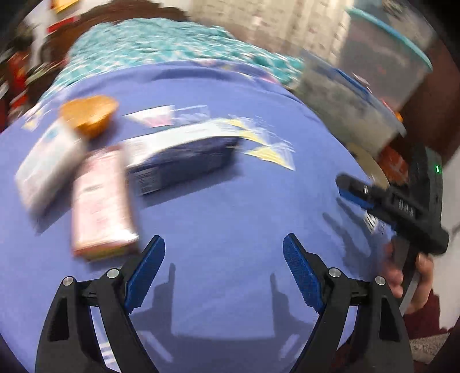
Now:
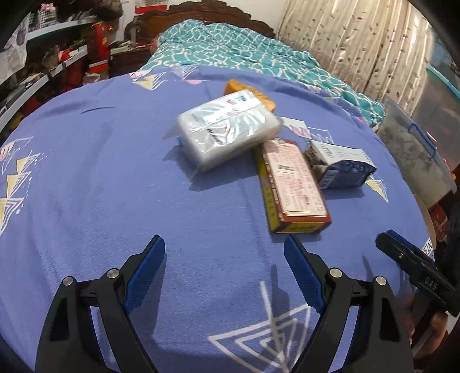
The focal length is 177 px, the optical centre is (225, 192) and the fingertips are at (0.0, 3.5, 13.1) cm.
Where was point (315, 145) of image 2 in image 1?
[126, 146]
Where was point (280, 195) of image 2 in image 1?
[76, 227]
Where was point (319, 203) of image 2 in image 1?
[120, 222]
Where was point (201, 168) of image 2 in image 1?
[37, 213]
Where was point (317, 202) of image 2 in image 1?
[117, 222]
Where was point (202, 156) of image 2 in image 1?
[27, 207]
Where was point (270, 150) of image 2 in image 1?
[83, 172]
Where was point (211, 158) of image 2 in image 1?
[32, 206]
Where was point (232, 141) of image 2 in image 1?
[41, 185]
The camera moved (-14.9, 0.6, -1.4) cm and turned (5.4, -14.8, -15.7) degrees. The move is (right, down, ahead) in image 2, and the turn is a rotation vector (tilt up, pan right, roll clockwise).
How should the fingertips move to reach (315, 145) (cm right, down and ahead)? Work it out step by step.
In image 1: (126, 146)
Lens distortion: too large to triangulate
Depth ~ 18.4 cm
Right of the camera ~ 10.7 cm
Down from the camera ~ -5.6 cm
Offset = (right, down, depth) - fingertips = (10.7, -5.6, 18.4) - (0.0, 3.5, 13.1) = (10.7, -9.1, 5.3) cm
Between the fingers? no
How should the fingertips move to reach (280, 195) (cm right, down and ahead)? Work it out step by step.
In image 1: (76, 227)
Lens distortion: too large to triangulate
Depth ~ 15.1 cm
Right of the camera = (x - centre x) * depth / focal length = (280 - 225) * 15.1 / 177 = 4.7 cm
Down from the camera = (y - centre y) * depth / focal length = (195 - 192) * 15.1 / 177 = 0.3 cm
Offset = (right, down, depth) - fingertips = (4.7, 0.3, 15.1) - (0.0, 3.5, 13.1) = (4.7, -3.2, 2.0) cm
Between the fingers? no
